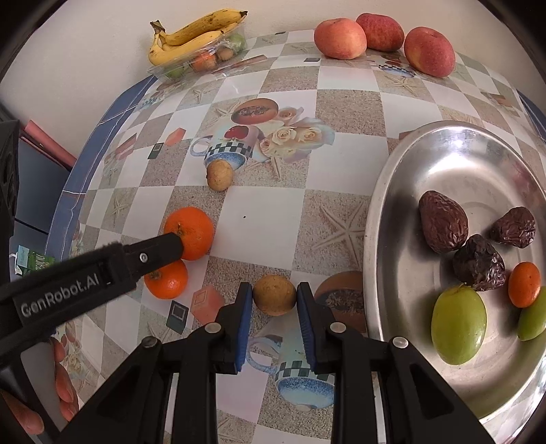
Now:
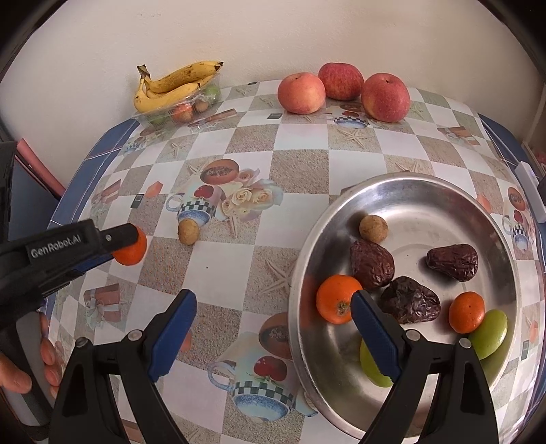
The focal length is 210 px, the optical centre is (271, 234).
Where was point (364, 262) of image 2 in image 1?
[440, 215]
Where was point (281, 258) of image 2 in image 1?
[339, 205]
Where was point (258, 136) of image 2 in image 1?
[297, 76]
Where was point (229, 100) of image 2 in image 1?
[256, 48]
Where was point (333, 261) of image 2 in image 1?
[401, 212]
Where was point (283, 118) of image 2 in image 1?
[322, 61]
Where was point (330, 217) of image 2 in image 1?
[402, 156]
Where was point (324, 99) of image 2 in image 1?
[365, 46]
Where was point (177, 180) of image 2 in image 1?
[203, 124]
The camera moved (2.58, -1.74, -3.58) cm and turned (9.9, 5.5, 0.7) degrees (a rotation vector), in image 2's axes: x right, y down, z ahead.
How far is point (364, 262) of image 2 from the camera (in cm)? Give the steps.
In image 1: (440, 215)
Lens distortion: too large to triangulate
Depth by eye: about 14.3 cm
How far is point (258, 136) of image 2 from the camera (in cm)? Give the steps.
In image 1: (297, 76)
Lens distortion: too large to triangulate
Depth by eye: about 26.2 cm
